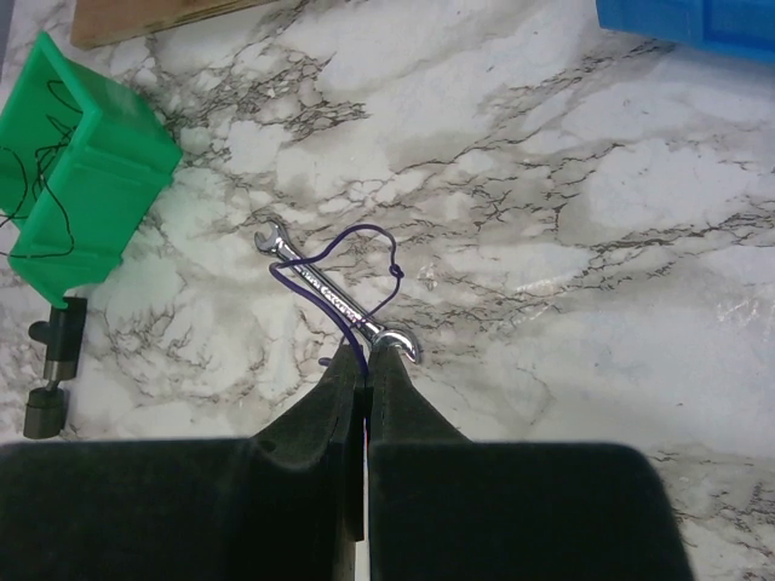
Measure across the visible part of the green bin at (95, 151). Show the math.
Actual size ≈ 16.3 cm
Edge pixels: (8, 261), (120, 85)
Size in the image = √((120 − 8)² + (261 − 85)²) = 209 px
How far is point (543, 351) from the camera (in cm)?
23.6
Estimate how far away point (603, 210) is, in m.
0.228
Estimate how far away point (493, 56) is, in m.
0.263
